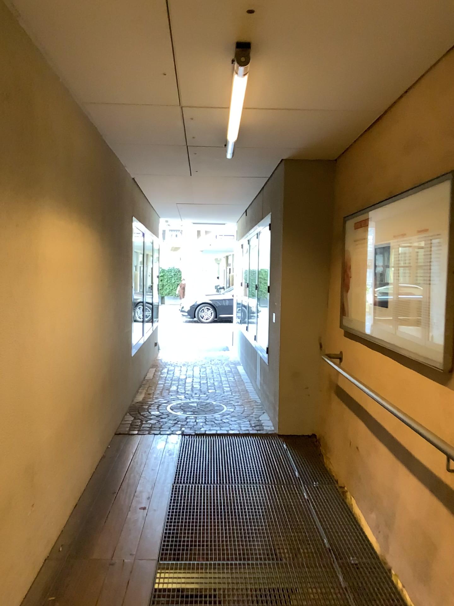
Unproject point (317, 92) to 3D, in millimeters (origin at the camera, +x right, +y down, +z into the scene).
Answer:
(507, -1189, 2877)

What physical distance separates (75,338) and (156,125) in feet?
5.21

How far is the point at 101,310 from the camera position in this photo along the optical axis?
4016mm

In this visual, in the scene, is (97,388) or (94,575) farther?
(97,388)

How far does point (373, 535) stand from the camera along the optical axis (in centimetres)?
291

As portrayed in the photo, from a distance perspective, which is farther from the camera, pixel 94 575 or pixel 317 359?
pixel 317 359

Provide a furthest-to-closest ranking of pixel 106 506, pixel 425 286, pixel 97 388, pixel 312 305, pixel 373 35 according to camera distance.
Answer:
pixel 312 305 > pixel 97 388 > pixel 106 506 > pixel 425 286 > pixel 373 35

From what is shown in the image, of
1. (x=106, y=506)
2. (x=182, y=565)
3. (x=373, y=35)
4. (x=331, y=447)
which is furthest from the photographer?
(x=331, y=447)

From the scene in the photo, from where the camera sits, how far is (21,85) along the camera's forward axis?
86.9 inches

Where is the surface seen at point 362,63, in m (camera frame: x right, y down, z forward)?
(0.66, -1.17, 2.50)

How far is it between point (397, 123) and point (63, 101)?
77.4 inches

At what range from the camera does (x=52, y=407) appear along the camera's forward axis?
2.69 m

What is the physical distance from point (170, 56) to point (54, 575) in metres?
2.61

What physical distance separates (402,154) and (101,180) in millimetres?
2231

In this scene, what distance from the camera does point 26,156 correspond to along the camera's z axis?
7.45ft

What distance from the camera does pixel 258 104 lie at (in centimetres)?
306

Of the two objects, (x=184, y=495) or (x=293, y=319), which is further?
(x=293, y=319)

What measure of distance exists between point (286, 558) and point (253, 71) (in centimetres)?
256

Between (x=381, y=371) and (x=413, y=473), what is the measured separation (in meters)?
0.75

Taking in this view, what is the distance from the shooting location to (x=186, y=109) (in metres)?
3.19

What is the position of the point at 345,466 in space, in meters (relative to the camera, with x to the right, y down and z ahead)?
(0.86, 1.21, 3.71)

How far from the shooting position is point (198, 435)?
4602 millimetres

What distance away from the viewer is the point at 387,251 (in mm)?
3014
